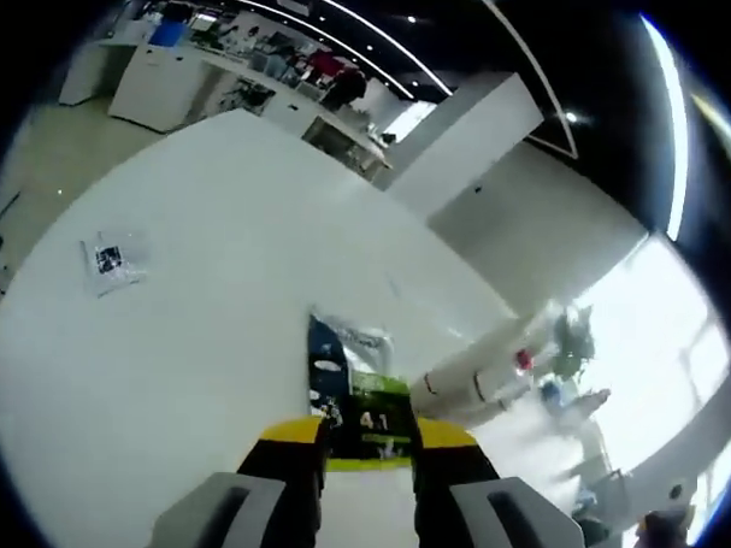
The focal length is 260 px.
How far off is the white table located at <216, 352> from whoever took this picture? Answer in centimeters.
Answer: 15.4 cm
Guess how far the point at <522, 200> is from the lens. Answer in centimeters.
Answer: 258.4 cm
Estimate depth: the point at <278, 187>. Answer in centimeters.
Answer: 39.0 cm
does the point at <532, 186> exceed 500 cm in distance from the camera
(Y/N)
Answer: N
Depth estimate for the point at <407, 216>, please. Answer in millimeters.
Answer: 888 mm
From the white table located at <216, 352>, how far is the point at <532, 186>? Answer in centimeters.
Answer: 341.8 cm
